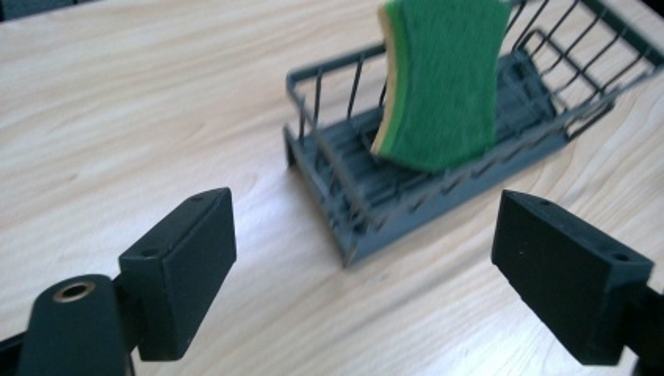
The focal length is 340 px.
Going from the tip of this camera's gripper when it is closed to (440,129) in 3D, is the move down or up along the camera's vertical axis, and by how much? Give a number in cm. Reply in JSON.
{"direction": "up", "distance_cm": 4.1}

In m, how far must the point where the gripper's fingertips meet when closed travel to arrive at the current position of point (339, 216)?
0.118

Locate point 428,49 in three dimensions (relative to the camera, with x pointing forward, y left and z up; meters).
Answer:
(0.178, -0.051, 0.073)

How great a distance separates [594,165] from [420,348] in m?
0.231

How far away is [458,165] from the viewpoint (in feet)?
0.677

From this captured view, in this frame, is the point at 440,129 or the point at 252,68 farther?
the point at 252,68

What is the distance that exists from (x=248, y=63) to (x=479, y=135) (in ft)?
0.702

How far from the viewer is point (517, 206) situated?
88 mm

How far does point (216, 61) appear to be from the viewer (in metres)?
0.308

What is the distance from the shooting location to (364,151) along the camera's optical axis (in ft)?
0.792

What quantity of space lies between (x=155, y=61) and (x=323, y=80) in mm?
150

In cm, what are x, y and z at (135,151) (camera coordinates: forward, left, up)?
(26.4, 15.4, 2.9)

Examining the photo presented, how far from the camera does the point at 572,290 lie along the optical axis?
71 millimetres

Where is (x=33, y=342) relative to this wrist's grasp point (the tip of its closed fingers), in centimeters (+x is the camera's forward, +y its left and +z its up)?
(-6.4, 5.4, -1.5)

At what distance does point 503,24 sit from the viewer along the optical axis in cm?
19.3

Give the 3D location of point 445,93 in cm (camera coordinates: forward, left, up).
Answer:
(18.9, -6.3, 5.3)

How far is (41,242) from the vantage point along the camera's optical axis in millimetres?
229

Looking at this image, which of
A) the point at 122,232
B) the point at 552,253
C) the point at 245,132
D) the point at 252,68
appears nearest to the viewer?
the point at 552,253

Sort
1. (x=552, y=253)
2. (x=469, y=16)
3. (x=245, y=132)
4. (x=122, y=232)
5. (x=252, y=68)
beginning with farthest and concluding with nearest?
1. (x=252, y=68)
2. (x=245, y=132)
3. (x=122, y=232)
4. (x=469, y=16)
5. (x=552, y=253)

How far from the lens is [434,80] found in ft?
0.607

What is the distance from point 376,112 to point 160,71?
19.4cm

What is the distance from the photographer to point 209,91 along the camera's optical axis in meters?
0.294

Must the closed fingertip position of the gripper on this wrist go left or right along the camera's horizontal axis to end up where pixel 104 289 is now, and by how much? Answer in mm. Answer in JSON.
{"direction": "left", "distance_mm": 51}

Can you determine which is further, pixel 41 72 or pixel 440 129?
pixel 41 72

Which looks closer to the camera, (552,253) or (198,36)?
(552,253)

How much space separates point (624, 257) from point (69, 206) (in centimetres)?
30.1

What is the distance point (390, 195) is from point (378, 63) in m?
0.156
